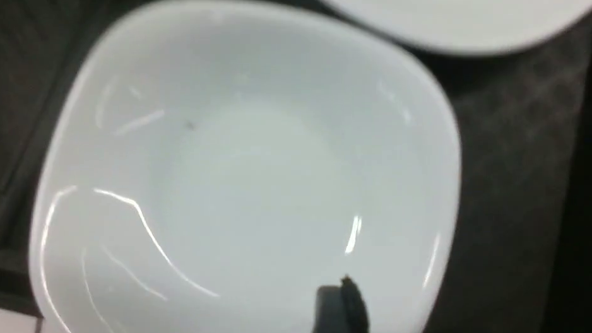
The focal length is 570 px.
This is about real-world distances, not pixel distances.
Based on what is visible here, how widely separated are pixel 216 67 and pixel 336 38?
0.139 feet

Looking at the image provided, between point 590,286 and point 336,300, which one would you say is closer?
point 336,300

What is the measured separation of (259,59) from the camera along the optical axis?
0.196m

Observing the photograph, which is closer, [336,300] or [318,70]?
[336,300]

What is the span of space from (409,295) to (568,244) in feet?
0.193

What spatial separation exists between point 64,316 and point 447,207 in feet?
0.420

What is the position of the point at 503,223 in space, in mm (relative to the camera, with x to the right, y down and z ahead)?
(72, 20, 202)

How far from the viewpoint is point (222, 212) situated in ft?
0.673

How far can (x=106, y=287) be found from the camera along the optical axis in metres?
0.190

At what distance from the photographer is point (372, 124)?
0.631 feet

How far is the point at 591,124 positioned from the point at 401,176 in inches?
2.68

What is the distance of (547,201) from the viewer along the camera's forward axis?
20.2cm

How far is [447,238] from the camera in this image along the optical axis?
0.183 m

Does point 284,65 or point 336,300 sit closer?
point 336,300

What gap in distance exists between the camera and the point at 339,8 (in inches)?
7.55

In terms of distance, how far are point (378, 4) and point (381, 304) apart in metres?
0.100

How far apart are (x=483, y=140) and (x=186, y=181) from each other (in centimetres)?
10.7

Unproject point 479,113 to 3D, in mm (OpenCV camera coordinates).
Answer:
(65, -19, 207)

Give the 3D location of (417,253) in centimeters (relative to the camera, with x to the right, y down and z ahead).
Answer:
(3.9, 2.8, 18.6)

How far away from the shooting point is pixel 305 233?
0.202m

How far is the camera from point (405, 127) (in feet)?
0.612
